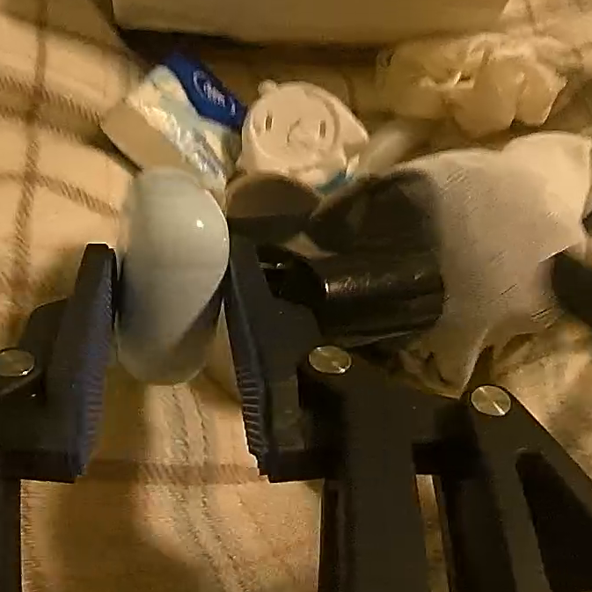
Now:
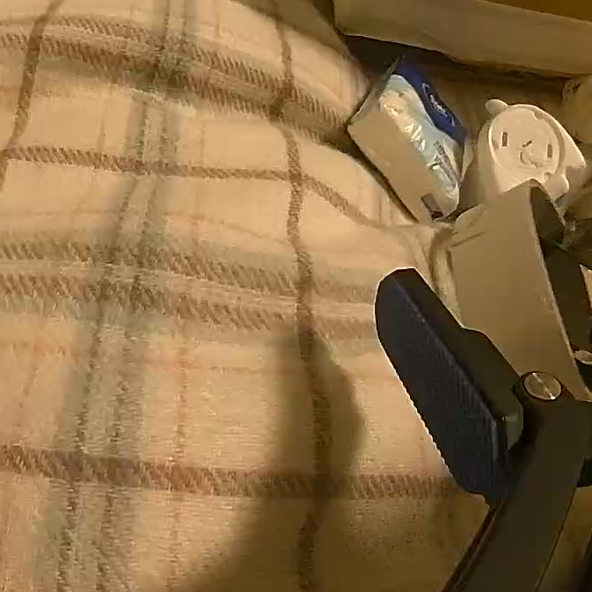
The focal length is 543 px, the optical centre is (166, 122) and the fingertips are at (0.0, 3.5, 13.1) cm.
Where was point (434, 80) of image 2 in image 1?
[216, 66]
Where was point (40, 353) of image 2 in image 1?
out of view
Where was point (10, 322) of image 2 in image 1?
out of view
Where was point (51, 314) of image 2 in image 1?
out of view
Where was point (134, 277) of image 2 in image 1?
out of view
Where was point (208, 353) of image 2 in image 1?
out of view
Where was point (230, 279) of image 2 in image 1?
out of view
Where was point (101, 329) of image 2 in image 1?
out of view
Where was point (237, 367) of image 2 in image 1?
out of view
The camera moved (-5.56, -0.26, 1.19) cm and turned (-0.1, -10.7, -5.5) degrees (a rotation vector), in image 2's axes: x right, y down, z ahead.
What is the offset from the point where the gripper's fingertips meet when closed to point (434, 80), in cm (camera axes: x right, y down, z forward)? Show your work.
Same point in image 1: (216, 66)
Lens distortion: too large to triangulate
Depth ≈ 26.8 cm
Right of the camera ≈ 14.5 cm
Down from the camera ≈ -2.3 cm
Offset = (right, down, depth) - fingertips = (14.5, -2.3, 26.8) - (0.0, 3.5, 13.1) = (14.5, -5.8, 13.7) cm
Between the fingers? no
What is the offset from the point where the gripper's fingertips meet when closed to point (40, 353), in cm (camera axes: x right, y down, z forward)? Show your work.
Same point in image 1: out of view, so can't triangulate
Depth ≈ 11.2 cm
Right of the camera ≈ -2.9 cm
Down from the camera ≈ 5.2 cm
Offset = (right, down, depth) - fingertips = (-2.9, 5.2, 11.2) - (0.0, 3.5, 13.1) = (-2.9, 1.7, -1.9) cm
Between the fingers? maybe
